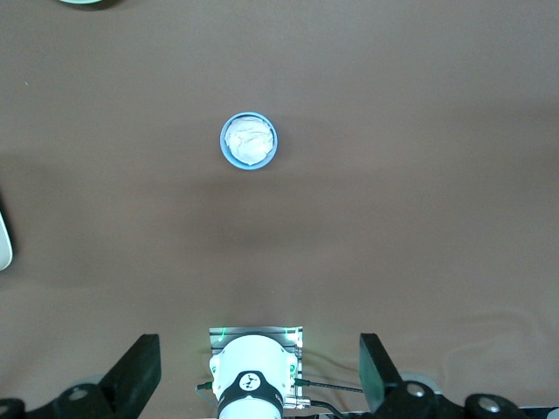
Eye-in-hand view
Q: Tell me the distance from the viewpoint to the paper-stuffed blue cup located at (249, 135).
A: Somewhere near 19 inches.
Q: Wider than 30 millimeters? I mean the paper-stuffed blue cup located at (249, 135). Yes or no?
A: yes
